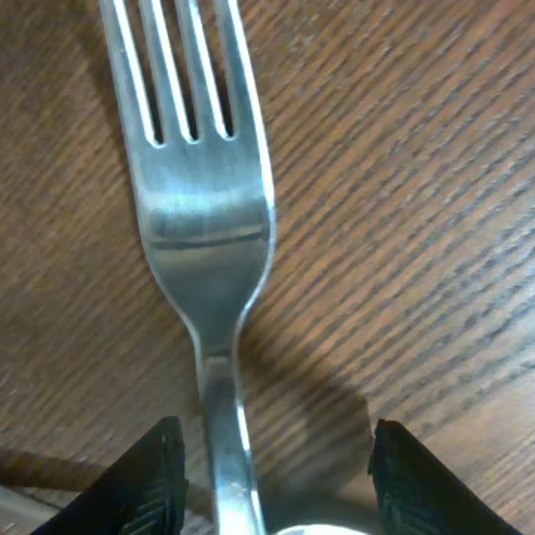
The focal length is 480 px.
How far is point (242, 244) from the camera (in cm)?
9.5
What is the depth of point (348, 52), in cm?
9.2
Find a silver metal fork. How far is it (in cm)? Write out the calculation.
Position in the image: (201, 193)
Opposite edges: (154, 272), (274, 251)
Size in pixels = sqrt((274 - 154)^2 + (272 - 251)^2) = 122 px
Physical size ≈ 2.4 cm
Depth = focal length * physical size / size in pixels = 480 * 2.4 / 122 = 9.4 cm
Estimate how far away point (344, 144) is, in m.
0.095
